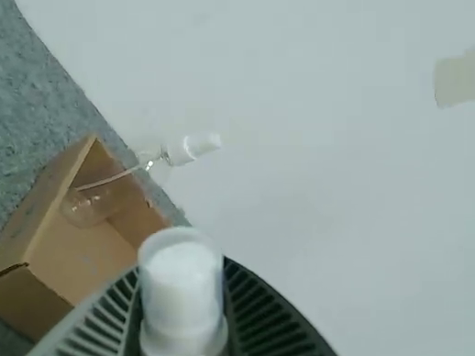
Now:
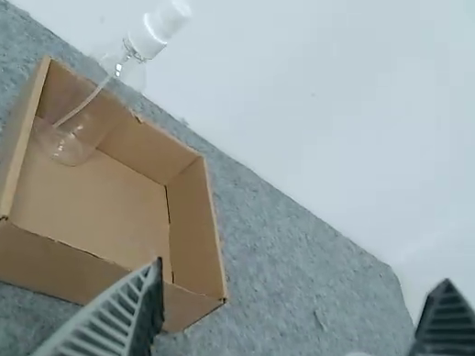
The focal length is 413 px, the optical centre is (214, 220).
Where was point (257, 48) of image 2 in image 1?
[261, 171]
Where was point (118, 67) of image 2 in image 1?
[150, 163]
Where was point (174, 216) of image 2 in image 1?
hidden
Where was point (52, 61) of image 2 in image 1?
[97, 140]
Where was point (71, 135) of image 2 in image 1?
[88, 201]
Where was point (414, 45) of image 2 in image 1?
[390, 207]
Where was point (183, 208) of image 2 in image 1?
hidden
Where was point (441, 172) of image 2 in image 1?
[394, 320]
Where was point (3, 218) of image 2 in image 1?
[24, 265]
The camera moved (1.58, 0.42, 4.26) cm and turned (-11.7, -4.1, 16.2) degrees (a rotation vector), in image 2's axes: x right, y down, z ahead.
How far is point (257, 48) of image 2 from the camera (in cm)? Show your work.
Match in image 1: (261, 171)
Lens distortion: small
Without the rotation = (261, 171) rotated by (11.7, 4.1, -16.2) degrees = (265, 66)
Disparity in y = 66 - 48 = 18 px
Pixels from centre = 66 - 220 = -154 px
Depth = (focal length · move down - pixels from centre · move ahead) / disparity = (413 · 0.42 - (-154) · 4.26) / 18 = (173.46 - (-656.04)) / 18 = 829.5 / 18 = 46.1 cm
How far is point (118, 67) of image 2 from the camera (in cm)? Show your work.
Match in image 1: (150, 163)
Lens distortion: small
Without the rotation = (150, 163) rotated by (11.7, 4.1, -16.2) degrees = (152, 93)
Disparity in x = 152 - 118 = 34 px
Pixels from centre = 152 - 214 = -62 px
Depth = (focal length · move right - pixels from centre · move ahead) / disparity = (413 · 1.58 - (-62) · 4.26) / 34 = (652.54 - (-264.12)) / 34 = 916.66 / 34 = 27.0 cm
